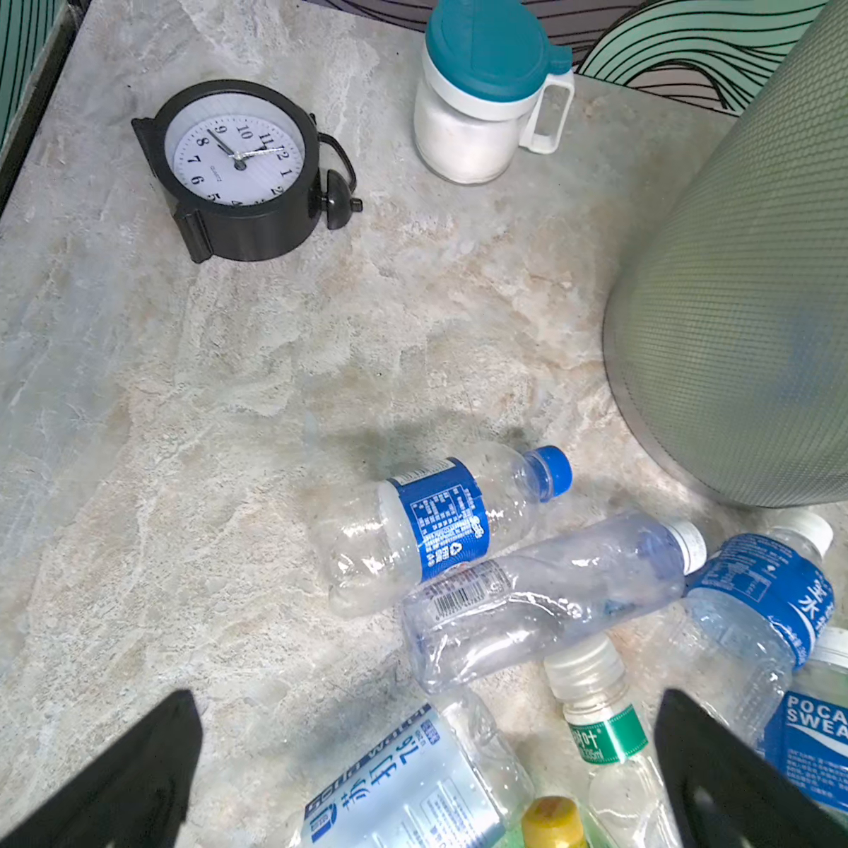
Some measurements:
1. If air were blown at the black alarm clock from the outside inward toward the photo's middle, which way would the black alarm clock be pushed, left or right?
right
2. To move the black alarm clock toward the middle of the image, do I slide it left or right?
right
